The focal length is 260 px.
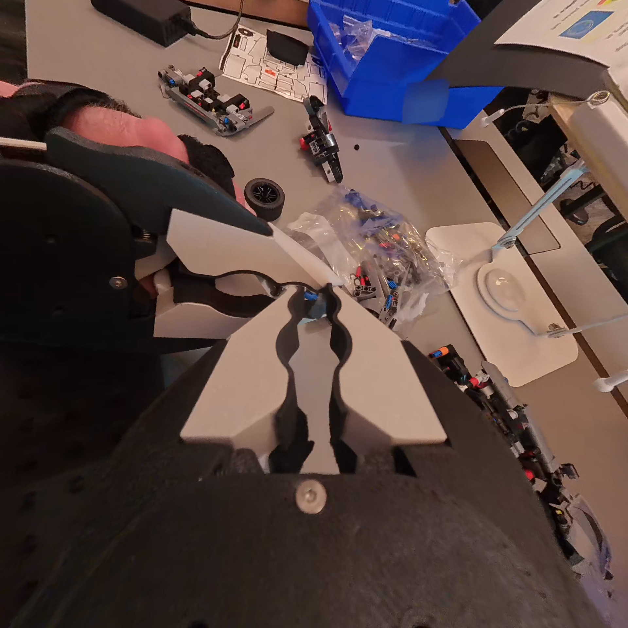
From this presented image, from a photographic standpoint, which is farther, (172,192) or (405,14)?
(405,14)

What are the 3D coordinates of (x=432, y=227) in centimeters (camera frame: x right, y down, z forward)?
(16.9, -12.4, 37.6)

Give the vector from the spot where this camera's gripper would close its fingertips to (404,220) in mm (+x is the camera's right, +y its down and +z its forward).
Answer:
(114, -103, 181)

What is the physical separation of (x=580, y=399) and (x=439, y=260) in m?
0.245

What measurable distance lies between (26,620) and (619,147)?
37.2 cm

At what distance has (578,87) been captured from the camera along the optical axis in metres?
0.239

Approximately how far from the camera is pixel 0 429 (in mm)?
159

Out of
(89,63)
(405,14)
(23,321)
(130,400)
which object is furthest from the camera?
(405,14)

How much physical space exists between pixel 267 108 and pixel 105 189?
37.7 centimetres

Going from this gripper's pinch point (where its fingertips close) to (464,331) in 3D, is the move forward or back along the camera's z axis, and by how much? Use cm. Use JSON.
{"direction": "forward", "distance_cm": 16.6}

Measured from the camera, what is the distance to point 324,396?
242 mm

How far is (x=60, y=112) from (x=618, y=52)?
0.413 metres

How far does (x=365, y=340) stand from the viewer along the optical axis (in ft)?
0.309

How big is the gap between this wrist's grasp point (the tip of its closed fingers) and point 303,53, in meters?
0.482

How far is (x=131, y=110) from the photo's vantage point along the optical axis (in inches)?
11.97

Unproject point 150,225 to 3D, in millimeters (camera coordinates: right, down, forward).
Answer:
(-60, -32, 96)

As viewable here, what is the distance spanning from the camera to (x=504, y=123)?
1.694 m

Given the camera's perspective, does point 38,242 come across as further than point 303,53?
No

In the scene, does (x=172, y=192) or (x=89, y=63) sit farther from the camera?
(x=89, y=63)

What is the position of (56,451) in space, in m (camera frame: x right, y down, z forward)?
(-0.158, 0.084, 0.161)

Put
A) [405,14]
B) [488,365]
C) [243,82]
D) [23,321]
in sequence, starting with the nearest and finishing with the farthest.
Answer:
[23,321], [488,365], [243,82], [405,14]

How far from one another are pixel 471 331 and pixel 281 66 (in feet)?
1.615

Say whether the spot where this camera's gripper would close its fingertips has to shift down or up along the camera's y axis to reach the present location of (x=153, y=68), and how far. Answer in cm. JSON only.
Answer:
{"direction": "up", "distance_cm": 30.2}

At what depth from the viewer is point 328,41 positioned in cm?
39.2

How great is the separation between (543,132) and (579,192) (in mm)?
490

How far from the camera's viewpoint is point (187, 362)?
21.9cm

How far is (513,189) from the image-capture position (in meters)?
0.479
